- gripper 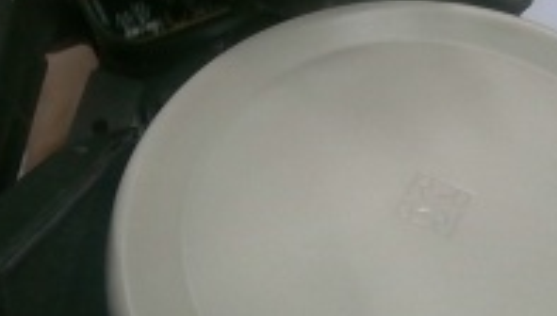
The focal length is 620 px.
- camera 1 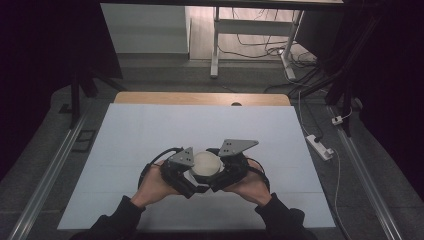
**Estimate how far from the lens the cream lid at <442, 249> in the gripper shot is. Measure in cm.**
approximately 7.0 cm

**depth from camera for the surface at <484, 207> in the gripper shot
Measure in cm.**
approximately 7.3 cm

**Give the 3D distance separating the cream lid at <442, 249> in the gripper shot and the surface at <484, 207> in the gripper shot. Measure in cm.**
approximately 0.8 cm

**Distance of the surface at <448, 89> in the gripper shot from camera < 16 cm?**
yes

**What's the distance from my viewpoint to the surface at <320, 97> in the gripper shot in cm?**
approximately 8.4 cm

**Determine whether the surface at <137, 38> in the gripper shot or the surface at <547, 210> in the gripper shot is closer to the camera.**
the surface at <547, 210> in the gripper shot

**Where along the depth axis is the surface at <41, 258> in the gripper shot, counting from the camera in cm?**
approximately 6.9 cm

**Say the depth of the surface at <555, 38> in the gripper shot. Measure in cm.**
approximately 8.7 cm

